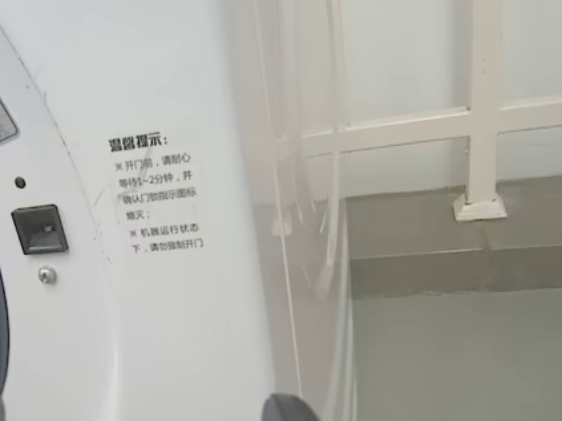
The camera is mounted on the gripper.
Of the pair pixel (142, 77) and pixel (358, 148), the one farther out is pixel (358, 148).
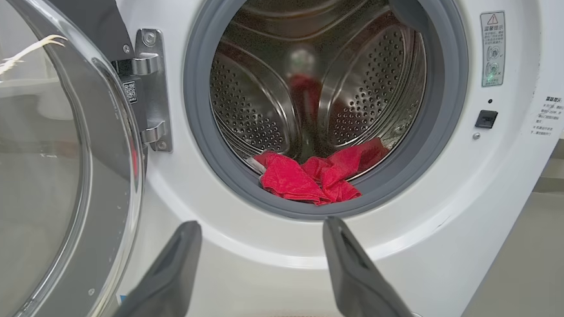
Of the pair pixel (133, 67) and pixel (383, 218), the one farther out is pixel (383, 218).
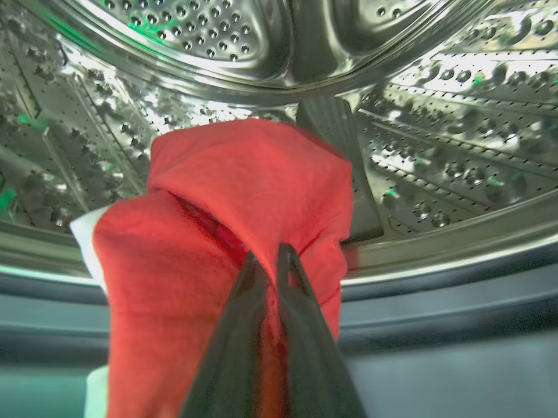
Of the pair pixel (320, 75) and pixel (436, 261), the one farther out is pixel (320, 75).
